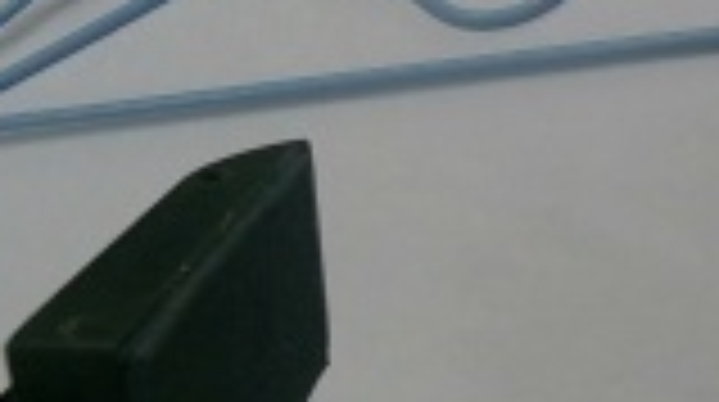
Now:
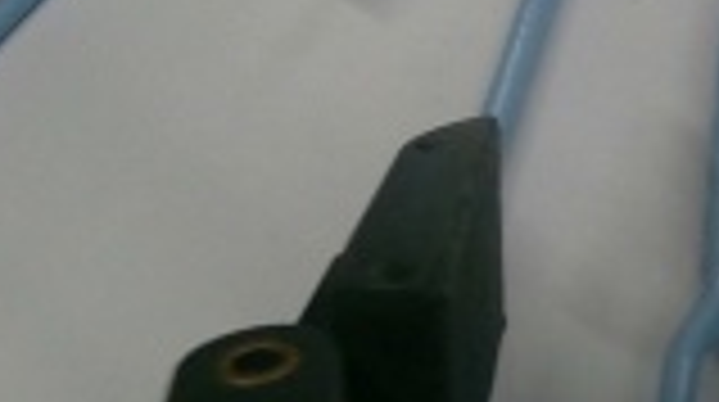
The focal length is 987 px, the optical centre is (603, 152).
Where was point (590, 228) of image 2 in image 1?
out of view
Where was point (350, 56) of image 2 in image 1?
out of view
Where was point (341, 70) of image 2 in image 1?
out of view
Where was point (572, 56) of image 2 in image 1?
out of view
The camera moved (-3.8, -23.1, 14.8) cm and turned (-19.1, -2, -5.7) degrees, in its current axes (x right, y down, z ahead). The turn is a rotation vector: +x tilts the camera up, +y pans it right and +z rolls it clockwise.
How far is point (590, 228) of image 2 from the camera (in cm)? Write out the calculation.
Same point in image 1: out of view, so can't triangulate
Estimated depth: about 12.1 cm
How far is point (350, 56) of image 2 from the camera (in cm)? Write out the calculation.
Same point in image 1: out of view, so can't triangulate
Estimated depth: about 13.4 cm
